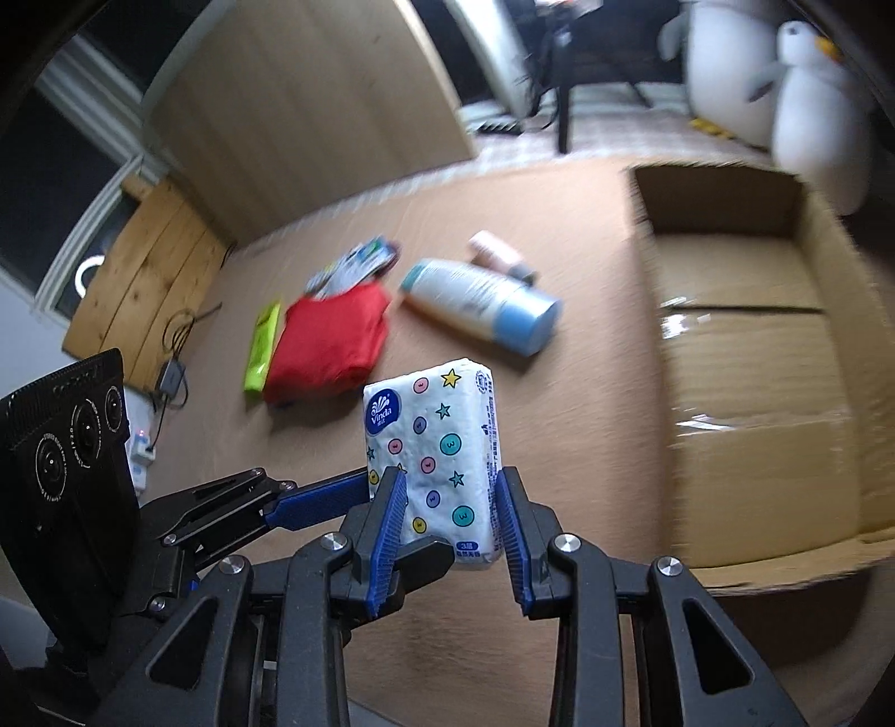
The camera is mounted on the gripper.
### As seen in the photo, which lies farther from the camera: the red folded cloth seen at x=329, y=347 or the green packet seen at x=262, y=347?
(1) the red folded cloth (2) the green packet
2

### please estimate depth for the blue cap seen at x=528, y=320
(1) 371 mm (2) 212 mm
2

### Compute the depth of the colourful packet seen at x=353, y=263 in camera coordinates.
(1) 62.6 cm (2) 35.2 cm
2

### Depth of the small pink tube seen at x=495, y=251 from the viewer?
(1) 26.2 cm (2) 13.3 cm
1

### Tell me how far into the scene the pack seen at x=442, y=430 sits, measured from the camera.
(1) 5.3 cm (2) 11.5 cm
2

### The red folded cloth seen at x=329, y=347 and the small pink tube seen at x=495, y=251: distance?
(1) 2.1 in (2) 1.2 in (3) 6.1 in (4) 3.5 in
3

